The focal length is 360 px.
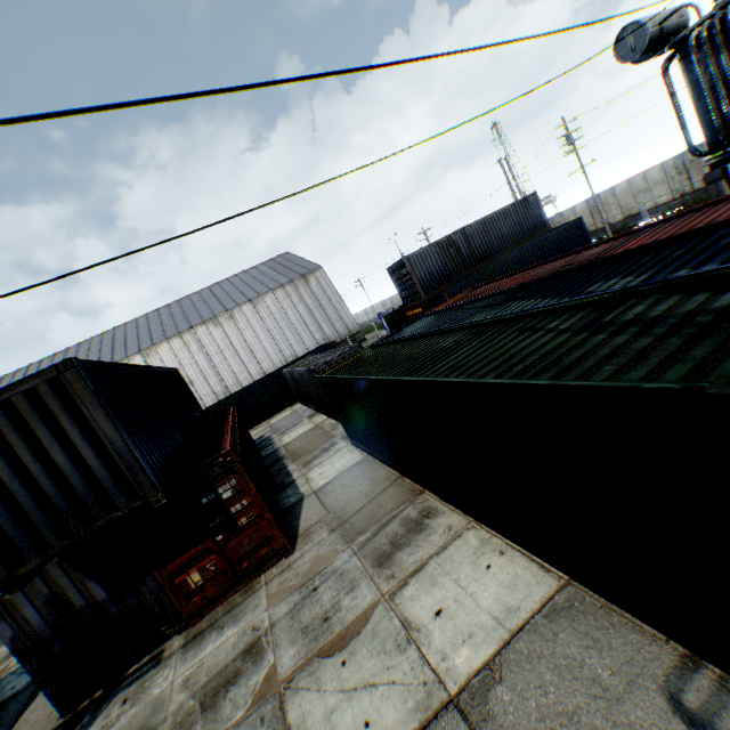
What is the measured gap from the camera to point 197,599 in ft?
26.9

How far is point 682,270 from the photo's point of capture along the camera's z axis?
492cm

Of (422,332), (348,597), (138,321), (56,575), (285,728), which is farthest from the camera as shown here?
(138,321)

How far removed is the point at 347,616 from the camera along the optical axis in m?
6.19

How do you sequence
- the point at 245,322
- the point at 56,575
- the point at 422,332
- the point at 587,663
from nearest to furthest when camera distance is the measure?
the point at 587,663, the point at 56,575, the point at 422,332, the point at 245,322

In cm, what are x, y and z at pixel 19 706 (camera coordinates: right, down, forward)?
(-807, 799, 854)

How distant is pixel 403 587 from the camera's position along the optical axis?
20.2 feet

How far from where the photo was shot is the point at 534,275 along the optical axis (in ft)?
36.3

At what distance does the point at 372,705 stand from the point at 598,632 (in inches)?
114

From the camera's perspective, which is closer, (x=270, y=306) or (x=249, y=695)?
(x=249, y=695)

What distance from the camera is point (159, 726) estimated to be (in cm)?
600

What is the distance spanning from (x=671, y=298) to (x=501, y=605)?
4485 millimetres

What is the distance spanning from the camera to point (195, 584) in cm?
816

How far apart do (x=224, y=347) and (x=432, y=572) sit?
1580 inches

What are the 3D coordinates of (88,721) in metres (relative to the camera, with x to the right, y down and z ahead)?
(-5.25, 6.76, 6.93)

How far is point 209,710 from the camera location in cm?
580

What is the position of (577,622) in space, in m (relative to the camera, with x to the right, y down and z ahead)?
(2.54, 3.07, 4.35)

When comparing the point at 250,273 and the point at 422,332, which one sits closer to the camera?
the point at 422,332

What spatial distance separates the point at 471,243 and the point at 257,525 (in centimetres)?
2206

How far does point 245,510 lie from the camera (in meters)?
8.55

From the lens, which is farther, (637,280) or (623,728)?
(637,280)

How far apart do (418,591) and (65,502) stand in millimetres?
6069

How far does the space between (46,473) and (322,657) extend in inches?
212
